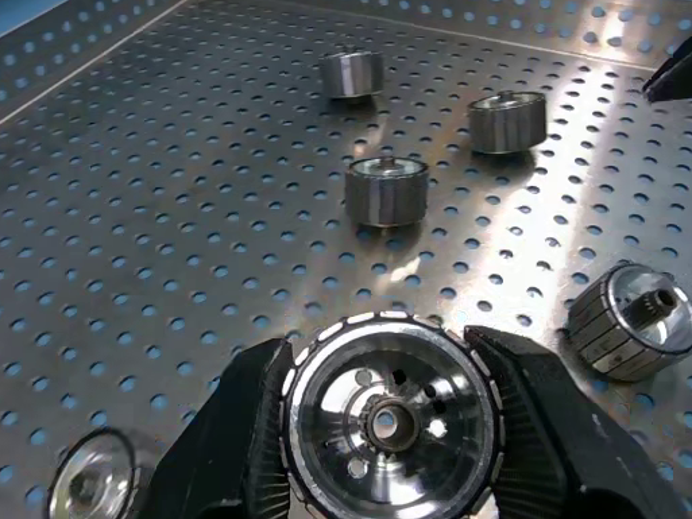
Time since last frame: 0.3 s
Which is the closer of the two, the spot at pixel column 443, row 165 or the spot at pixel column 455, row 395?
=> spot at pixel column 455, row 395
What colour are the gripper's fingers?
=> The gripper's fingers are black.
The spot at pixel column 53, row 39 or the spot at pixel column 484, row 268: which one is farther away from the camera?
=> spot at pixel column 53, row 39
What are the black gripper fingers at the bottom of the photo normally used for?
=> Grasping and holding objects
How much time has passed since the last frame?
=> 0.3 s have passed since the last frame.
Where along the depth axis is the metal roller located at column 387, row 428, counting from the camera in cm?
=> 8.3
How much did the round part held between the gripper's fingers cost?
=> Can't tell from the photo
